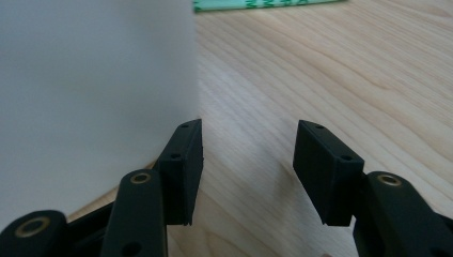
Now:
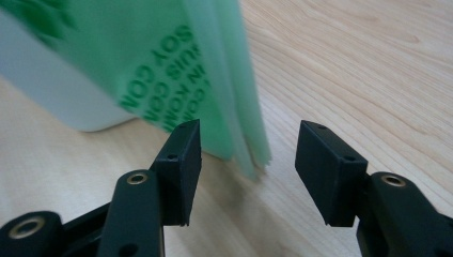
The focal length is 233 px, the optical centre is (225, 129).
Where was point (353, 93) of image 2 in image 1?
[306, 46]
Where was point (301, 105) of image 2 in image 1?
[245, 62]
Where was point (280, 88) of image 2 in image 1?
[221, 43]
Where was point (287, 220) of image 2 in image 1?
[217, 198]
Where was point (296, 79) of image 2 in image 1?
[241, 33]
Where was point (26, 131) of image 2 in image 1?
out of view
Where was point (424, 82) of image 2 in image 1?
[388, 32]
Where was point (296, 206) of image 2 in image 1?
[229, 181]
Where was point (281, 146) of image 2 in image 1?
[216, 110]
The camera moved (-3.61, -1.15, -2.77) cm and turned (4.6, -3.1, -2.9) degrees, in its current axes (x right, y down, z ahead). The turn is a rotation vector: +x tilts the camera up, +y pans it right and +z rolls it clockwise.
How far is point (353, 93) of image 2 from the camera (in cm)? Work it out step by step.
Same point in image 1: (306, 46)
Lens distortion: small
Without the rotation = (306, 46) rotated by (-4.6, 3.1, 2.9) degrees = (322, 70)
Shift in x = 322 - 353 = -31 px
Pixels from centre = 322 - 225 = 97 px
Depth = (focal length * move right - pixels from centre * move ahead) / shift = (233 * (-3.61) - 97 * (-2.77)) / (-31) = (-841.13 - (-268.69)) / (-31) = -572.44 / (-31) = 18.5 cm
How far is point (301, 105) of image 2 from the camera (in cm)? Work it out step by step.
Same point in image 1: (245, 62)
Lens distortion: small
Without the rotation = (245, 62) rotated by (-4.6, 3.1, 2.9) degrees = (260, 83)
Shift in x = 260 - 301 = -41 px
Pixels from centre = 260 - 225 = 35 px
Depth = (focal length * move right - pixels from centre * move ahead) / shift = (233 * (-3.61) - 35 * (-2.77)) / (-41) = (-841.13 - (-96.95)) / (-41) = -744.18 / (-41) = 18.2 cm
